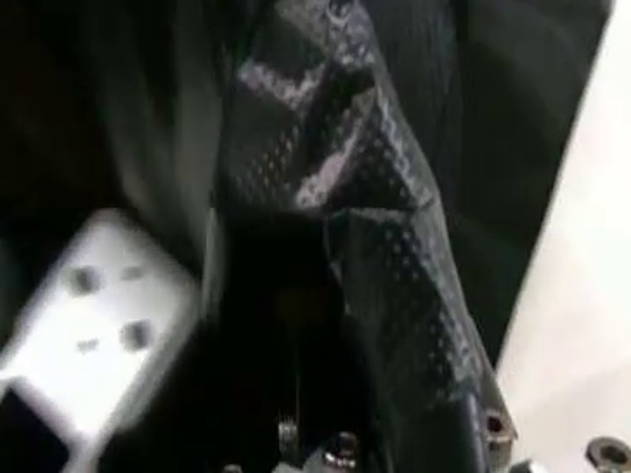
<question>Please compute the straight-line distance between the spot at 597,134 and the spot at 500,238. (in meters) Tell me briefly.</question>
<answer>roughly 0.101 m</answer>
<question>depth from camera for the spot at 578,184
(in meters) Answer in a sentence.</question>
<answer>I'd estimate 0.443 m.</answer>
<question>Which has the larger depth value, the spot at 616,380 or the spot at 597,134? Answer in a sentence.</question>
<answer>My answer is the spot at 616,380.</answer>
